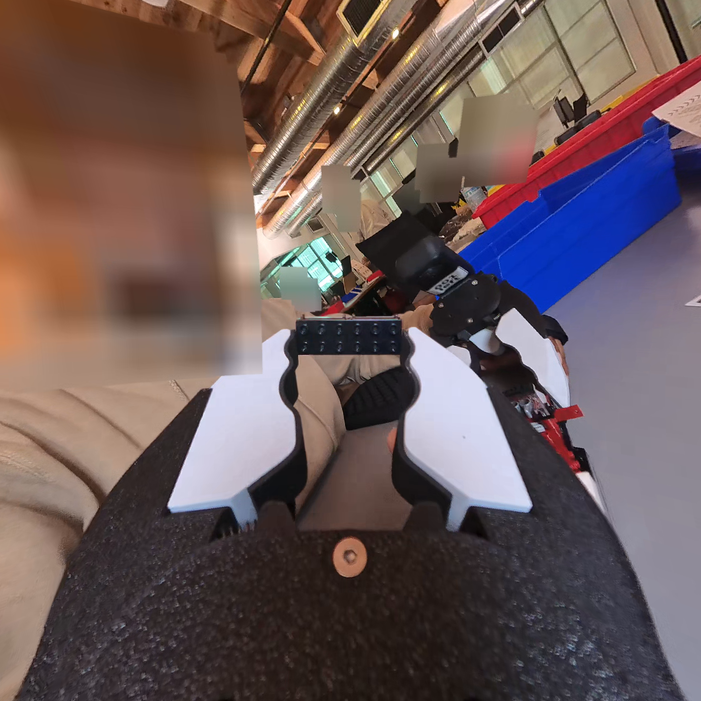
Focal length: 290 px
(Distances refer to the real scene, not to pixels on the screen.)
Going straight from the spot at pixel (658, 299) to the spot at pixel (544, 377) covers seventeen centimetres.
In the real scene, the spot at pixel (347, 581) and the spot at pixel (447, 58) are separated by six hundred fifty-three centimetres, point to point.
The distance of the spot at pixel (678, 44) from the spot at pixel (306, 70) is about three hundred seventy-six centimetres.
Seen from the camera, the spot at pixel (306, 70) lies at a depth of three hundred sixty-six centimetres.
